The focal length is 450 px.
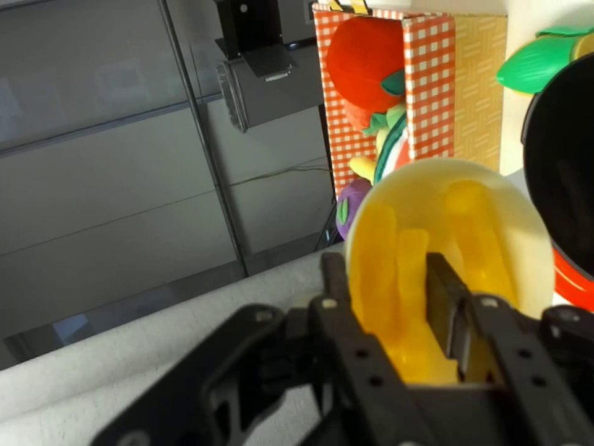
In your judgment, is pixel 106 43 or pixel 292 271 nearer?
pixel 292 271

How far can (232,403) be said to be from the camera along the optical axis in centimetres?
10.0

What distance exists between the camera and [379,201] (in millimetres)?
172

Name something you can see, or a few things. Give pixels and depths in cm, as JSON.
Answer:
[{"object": "black pot", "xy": [585, 167], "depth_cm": 26.4}, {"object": "yellow strips", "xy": [377, 267], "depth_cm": 16.0}]

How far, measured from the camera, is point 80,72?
2.600 m

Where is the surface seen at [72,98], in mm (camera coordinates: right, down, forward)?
(-1310, -724, 2644)

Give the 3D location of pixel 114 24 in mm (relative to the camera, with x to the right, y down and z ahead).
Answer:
(-1025, -1114, 2547)

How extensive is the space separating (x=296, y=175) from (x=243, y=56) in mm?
1165

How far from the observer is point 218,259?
3361mm

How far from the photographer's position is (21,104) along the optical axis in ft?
8.464

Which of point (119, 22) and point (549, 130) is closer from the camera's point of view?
point (549, 130)

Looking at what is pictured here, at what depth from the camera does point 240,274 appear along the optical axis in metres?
3.447

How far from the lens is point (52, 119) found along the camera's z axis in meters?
2.656

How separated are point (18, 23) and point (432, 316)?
2948 mm

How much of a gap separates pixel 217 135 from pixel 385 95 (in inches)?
104.26

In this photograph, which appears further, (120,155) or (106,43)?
(120,155)

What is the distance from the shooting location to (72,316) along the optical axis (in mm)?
3209

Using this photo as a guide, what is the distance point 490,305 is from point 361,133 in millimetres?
438
